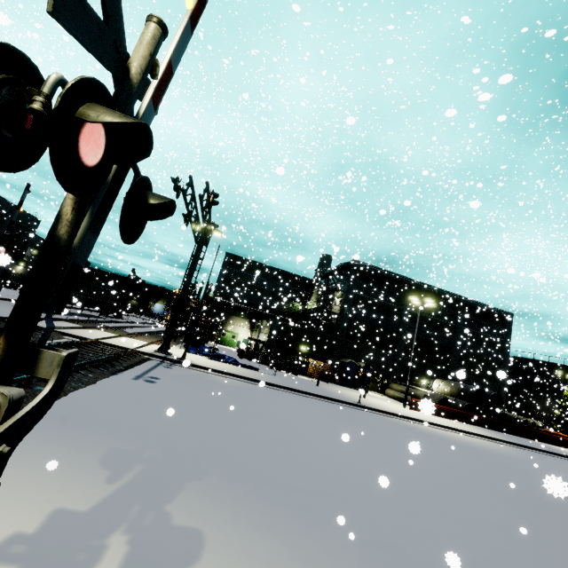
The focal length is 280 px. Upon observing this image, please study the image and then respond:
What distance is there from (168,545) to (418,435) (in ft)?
51.0

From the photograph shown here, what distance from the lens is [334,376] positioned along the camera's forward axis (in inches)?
1292

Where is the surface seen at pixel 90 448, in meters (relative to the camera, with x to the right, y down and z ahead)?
(-3.59, 3.05, 5.26)

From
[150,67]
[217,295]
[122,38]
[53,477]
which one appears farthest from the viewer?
[217,295]

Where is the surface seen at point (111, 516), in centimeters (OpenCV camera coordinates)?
(-228, 307, 375)

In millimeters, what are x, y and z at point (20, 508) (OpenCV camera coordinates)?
(-3219, 2753, 3475)

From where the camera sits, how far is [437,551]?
16.4ft

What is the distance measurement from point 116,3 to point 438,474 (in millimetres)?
12968

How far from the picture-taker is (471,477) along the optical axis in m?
10.2

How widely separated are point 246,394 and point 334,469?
7.13 metres

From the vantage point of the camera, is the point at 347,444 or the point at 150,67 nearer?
the point at 150,67

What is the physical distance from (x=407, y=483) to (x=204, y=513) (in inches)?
244

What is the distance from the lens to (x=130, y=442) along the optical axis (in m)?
5.92

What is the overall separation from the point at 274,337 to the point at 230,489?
88.2 feet

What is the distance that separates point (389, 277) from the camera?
34625mm

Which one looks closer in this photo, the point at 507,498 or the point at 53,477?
the point at 53,477

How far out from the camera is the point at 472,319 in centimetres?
3859

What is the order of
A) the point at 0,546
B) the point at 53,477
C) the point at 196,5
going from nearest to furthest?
the point at 0,546, the point at 196,5, the point at 53,477

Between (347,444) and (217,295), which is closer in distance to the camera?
(347,444)

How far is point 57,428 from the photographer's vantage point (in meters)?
5.68

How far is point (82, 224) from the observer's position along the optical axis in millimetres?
2633

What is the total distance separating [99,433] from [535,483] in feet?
53.7

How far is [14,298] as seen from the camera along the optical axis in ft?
91.3
